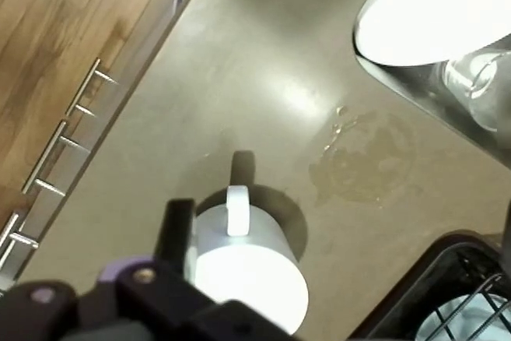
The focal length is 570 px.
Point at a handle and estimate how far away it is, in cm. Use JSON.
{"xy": [238, 195], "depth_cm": 35.8}
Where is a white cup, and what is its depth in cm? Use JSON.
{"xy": [241, 268], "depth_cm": 35.8}
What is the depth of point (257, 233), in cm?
37.5
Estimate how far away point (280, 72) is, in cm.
37.8
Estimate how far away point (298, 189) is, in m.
0.418
